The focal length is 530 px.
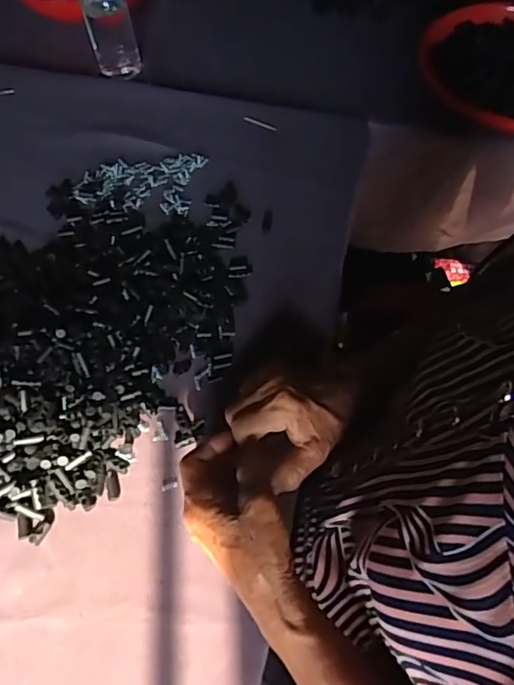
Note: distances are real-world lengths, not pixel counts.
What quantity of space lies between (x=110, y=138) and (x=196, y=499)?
465 millimetres

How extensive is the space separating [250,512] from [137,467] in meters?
0.142

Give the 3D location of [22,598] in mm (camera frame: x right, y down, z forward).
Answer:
(-180, 194, 425)

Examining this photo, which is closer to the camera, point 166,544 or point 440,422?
point 440,422

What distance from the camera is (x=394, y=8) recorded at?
0.770m

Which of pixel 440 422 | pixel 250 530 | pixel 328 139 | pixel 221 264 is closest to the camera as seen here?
pixel 440 422

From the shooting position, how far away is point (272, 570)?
0.354 metres

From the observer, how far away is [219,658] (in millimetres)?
408

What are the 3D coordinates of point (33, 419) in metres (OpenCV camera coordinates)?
(-0.190, 0.064, 0.456)

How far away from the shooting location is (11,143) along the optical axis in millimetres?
631

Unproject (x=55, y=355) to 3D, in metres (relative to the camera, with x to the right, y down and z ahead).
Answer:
(-0.181, 0.010, 0.478)

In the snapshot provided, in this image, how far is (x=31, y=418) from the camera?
0.456 metres

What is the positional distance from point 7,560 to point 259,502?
0.720 feet

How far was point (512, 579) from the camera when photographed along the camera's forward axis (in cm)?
22.3

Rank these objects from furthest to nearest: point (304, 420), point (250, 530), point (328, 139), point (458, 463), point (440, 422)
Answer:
point (328, 139), point (304, 420), point (250, 530), point (440, 422), point (458, 463)

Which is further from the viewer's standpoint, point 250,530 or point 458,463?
point 250,530

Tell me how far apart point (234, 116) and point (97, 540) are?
509 mm

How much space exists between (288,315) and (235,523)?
228 mm

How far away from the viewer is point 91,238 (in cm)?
56.9

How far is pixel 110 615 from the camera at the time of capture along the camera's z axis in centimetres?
42.0

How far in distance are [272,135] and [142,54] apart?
10.39 inches

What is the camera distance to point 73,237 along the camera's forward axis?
570 millimetres

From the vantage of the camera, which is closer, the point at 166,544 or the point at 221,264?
the point at 166,544
